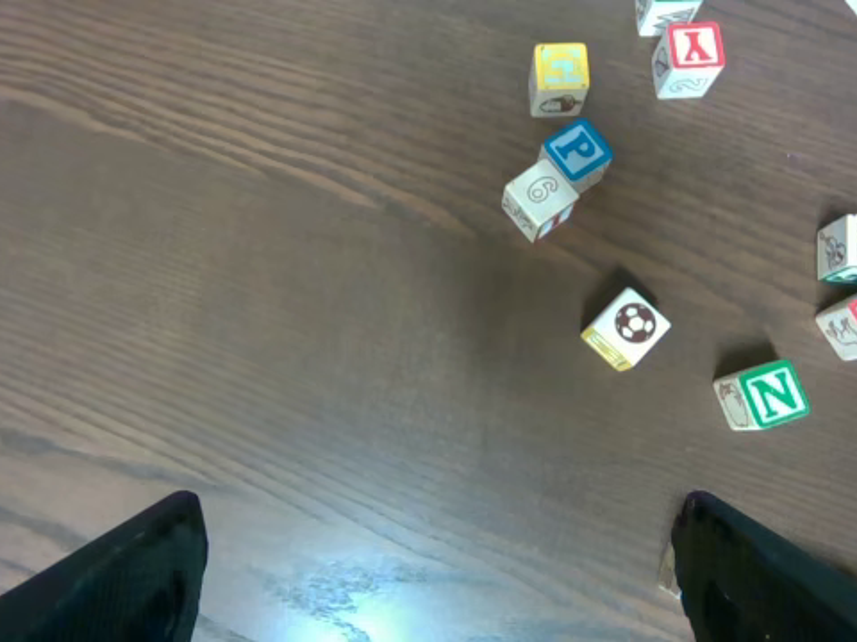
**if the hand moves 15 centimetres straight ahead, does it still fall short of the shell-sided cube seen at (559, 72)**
yes

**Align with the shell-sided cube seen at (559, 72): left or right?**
right

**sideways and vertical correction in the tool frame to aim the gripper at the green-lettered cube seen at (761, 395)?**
right 17 centimetres; down 9 centimetres

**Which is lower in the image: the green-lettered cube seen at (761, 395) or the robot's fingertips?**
the robot's fingertips

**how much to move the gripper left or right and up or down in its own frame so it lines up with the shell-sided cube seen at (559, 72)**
right 7 centimetres; up 5 centimetres

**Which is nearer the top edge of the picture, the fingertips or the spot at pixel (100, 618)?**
the fingertips

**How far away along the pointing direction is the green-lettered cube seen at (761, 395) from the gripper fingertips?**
17 centimetres

